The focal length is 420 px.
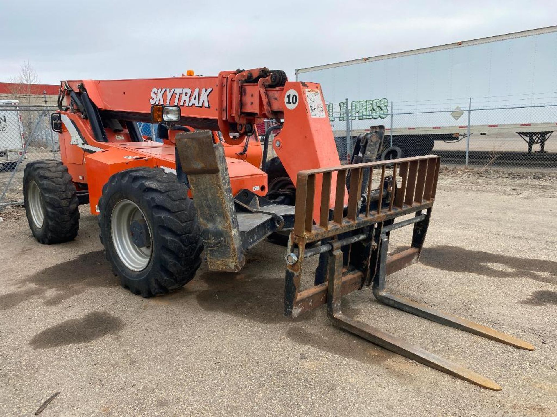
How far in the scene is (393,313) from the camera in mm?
3728

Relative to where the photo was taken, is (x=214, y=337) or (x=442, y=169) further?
(x=442, y=169)

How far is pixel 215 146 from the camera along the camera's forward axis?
3078 millimetres

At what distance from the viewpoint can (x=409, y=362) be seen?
298cm

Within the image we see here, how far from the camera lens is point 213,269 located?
335 cm

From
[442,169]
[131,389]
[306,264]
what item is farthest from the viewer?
[442,169]

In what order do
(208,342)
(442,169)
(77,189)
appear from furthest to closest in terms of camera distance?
(442,169) > (77,189) > (208,342)

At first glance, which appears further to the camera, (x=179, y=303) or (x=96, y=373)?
(x=179, y=303)

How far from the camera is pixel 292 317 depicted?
317 cm

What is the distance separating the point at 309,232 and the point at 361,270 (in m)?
1.01

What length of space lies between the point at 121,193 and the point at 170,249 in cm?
81

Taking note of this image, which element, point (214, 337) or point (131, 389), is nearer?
point (131, 389)

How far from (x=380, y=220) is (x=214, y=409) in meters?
1.97

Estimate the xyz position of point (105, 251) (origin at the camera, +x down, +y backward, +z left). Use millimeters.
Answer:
(432, -4301, 1750)

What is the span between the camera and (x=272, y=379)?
2.82 metres

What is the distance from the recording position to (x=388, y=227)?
3757mm

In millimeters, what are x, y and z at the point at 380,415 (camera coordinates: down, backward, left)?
(1204, -2470, -591)

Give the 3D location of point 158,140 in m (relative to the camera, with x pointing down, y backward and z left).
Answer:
(-1.61, -10.13, 2.87)

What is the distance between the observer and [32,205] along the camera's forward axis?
6.15 meters

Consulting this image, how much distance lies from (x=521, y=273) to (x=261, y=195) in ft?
9.79

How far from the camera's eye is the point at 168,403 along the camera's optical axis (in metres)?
2.61

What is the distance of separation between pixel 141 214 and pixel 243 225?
4.06ft

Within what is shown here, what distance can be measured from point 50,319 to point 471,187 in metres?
9.60
